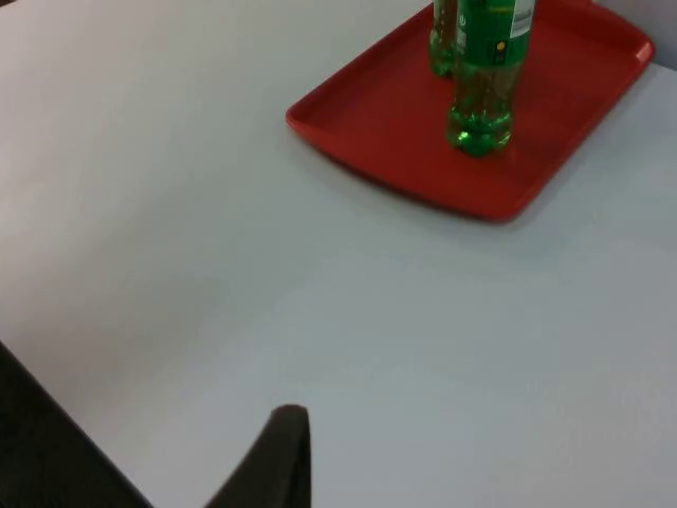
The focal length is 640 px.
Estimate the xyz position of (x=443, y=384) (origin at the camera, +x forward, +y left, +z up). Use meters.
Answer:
(0.449, -0.074, -0.078)

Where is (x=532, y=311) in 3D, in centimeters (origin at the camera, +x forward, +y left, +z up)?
(48.6, -14.7, -2.9)

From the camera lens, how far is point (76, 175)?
0.619m

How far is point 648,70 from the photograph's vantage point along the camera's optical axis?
685mm

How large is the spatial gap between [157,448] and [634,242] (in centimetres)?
39.7

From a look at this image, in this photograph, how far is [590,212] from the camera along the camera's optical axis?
21.72 inches

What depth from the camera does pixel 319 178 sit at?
598 millimetres

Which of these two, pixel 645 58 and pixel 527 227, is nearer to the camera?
pixel 527 227

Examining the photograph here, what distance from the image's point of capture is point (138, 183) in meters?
0.606

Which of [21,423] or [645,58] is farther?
[645,58]

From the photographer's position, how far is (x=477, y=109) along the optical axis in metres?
0.572

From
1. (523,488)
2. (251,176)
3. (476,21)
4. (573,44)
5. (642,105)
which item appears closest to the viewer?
(523,488)

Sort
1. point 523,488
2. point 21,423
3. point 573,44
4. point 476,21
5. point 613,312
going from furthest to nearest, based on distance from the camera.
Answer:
point 573,44 → point 476,21 → point 613,312 → point 21,423 → point 523,488

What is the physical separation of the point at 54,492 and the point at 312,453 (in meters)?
0.165

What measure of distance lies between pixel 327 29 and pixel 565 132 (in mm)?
319

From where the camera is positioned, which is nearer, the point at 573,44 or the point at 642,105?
the point at 642,105

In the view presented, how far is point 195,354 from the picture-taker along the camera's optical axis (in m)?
0.477

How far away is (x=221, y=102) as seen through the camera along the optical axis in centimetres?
68.7

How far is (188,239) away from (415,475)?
0.278 meters

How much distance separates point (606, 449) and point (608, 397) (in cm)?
3.9

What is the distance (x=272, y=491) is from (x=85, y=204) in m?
0.561

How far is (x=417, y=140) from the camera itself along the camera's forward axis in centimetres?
62.2

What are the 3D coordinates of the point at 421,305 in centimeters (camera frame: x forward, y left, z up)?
(49.5, -6.5, -2.5)
